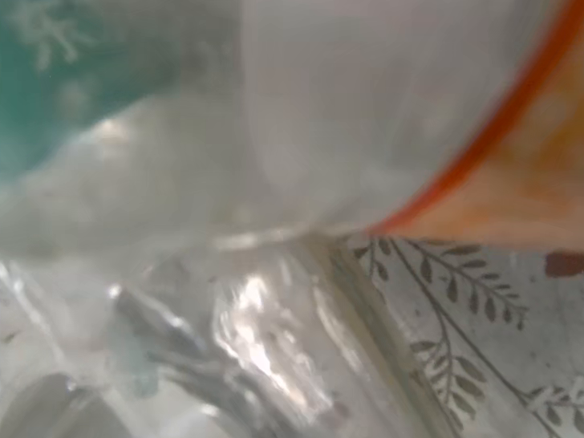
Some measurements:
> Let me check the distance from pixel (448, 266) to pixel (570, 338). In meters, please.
About 0.034 m, straight-line.
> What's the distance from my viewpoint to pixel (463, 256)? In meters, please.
Depth: 0.113 m.
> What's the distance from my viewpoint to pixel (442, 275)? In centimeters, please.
Approximately 11.5 cm.
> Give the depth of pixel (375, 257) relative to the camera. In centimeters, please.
The camera is 11.3 cm from pixel (375, 257).
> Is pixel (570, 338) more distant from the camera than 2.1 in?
Yes.
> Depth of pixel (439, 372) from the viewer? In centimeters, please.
12.5 cm, roughly.
